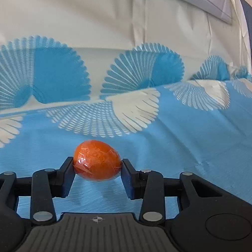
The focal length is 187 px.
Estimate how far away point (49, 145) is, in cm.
29.1
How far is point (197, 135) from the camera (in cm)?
32.6
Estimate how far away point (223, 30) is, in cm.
52.6
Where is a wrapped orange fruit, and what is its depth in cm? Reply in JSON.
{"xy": [97, 163], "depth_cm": 12.7}
